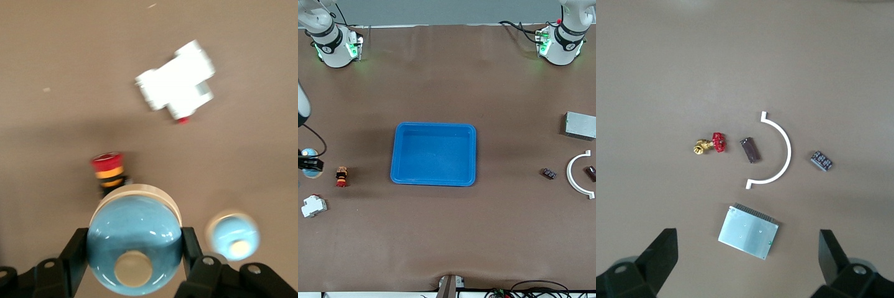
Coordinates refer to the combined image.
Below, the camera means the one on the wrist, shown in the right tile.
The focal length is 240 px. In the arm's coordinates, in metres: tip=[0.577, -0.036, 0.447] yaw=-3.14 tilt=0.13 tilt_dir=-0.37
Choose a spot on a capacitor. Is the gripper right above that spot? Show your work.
Capacitor: pixel (750, 151)
Going straight down, the gripper lands at: (780, 168)
Gap right in the picture ~ -0.074 m
Gap up in the picture ~ 0.046 m
Picture right, in the arm's axes = (cos(yaw), sin(yaw)) = (cos(-3.14), sin(-3.14)) = (-1.000, -0.002)
Picture up, in the arm's axes = (-sin(yaw), cos(yaw)) = (0.002, -1.000)
Move = gap right * picture right + gap up * picture up = -0.074 * (-1.000, -0.002) + 0.046 * (0.002, -1.000) = (0.074, -0.046) m
Goal = tip + move = (0.577, -0.036) + (0.074, -0.046) = (0.651, -0.082) m
Length of the move = sqrt(0.074**2 + (-0.046)**2) = 0.087 m
Lined up (within 0.02 m)? 0.087 >= 0.02, so no
